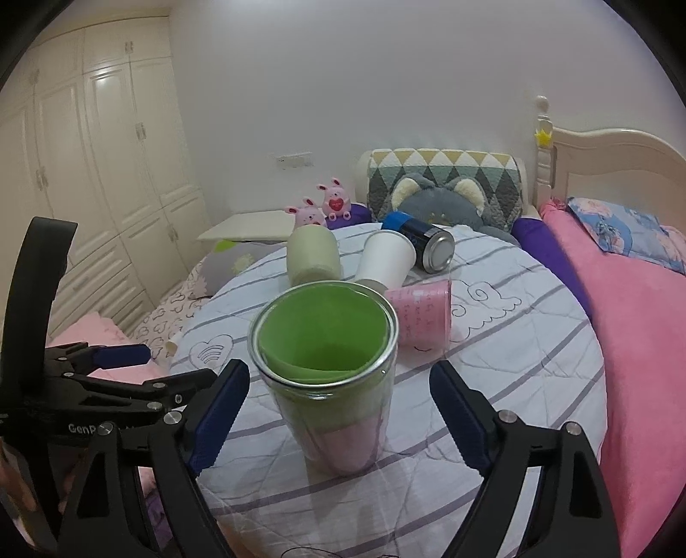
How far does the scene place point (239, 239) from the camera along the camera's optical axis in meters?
1.35

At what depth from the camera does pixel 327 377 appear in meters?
0.09

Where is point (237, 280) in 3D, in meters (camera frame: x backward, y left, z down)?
(-0.430, 0.171, -0.023)

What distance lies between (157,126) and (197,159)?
1.427 ft

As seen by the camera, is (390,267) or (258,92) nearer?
(390,267)

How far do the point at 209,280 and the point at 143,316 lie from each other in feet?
2.61

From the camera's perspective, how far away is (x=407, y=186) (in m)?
0.92

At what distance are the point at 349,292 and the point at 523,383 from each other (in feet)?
0.62

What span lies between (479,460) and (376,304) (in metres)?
0.08

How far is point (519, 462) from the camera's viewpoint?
4.9cm

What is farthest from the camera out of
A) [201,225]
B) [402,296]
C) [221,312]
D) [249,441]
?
[201,225]

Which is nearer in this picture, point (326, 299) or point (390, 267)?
point (326, 299)

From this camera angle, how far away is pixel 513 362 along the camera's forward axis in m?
0.21

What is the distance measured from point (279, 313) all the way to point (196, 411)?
0.213 feet

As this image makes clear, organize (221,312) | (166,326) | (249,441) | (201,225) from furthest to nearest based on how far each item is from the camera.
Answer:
1. (201,225)
2. (166,326)
3. (221,312)
4. (249,441)

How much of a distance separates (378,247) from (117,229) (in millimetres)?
1755

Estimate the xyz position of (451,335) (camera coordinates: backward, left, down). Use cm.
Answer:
(-25.9, -12.0, 4.3)

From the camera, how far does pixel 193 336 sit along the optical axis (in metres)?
0.32

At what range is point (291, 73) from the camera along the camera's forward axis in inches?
39.70

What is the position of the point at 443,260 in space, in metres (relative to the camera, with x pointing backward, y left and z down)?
(-0.348, -0.147, -0.047)

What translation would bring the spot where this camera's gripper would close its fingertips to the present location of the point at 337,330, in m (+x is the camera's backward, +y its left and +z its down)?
(-0.010, 0.001, -0.017)

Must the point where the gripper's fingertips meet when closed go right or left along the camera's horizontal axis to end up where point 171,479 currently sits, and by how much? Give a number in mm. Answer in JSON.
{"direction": "left", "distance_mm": 44}

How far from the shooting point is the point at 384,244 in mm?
316

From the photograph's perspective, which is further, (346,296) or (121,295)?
(121,295)

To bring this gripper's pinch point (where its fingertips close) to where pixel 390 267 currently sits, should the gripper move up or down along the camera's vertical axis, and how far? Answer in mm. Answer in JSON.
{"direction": "up", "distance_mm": 67}

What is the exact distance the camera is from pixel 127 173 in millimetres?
1185

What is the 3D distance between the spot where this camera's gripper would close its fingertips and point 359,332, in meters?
0.02
